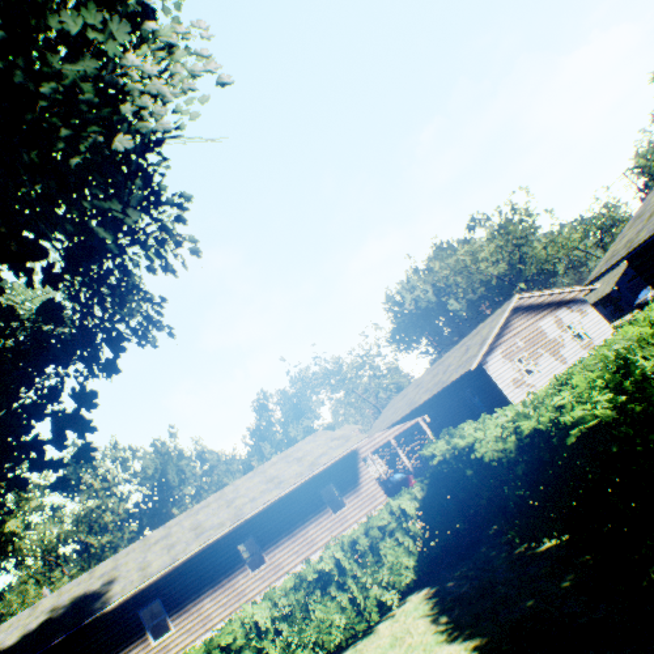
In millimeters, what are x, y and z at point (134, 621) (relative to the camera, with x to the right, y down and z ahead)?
(-8637, 13224, 17221)

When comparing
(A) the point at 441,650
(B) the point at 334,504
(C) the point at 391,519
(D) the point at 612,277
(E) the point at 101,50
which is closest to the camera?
(A) the point at 441,650

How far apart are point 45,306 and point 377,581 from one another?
1164 centimetres

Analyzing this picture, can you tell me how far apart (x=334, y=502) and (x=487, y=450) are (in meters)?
24.9

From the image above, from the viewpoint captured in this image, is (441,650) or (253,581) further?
(253,581)

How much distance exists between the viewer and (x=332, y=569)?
11.1m

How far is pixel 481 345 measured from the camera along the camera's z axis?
83.4ft

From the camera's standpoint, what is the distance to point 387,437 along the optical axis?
2432 centimetres

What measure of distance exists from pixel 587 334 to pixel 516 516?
2253 cm

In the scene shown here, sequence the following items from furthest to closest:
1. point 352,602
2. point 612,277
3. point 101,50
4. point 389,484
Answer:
point 612,277 → point 389,484 → point 352,602 → point 101,50

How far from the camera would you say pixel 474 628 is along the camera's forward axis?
316 inches

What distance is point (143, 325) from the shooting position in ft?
34.2

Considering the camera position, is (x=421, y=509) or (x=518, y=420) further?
(x=421, y=509)

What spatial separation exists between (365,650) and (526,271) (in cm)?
7244

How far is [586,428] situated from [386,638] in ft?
24.5

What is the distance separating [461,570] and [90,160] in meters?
12.5

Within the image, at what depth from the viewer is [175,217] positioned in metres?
9.46

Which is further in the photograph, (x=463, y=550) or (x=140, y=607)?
(x=140, y=607)

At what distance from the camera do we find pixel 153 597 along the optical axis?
17.8 m

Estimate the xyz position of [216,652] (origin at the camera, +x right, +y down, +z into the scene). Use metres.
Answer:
(-2.66, 7.84, 9.35)

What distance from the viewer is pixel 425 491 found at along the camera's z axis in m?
12.7

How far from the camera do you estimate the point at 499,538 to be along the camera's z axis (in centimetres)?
1161

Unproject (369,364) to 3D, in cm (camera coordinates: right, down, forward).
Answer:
(671, 638, 6873)
